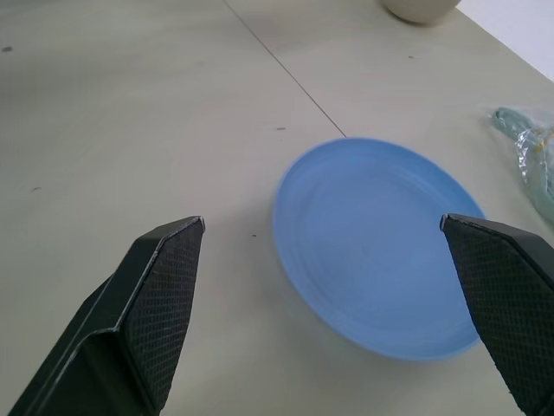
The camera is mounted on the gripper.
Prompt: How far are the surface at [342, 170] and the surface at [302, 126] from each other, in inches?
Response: 2.9

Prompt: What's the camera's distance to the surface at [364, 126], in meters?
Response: 0.400

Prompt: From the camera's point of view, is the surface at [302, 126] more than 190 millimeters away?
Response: yes

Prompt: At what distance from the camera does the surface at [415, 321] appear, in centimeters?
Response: 25.4

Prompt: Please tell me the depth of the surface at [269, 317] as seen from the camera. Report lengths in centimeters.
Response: 24.2

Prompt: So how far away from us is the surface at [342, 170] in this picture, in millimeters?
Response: 336

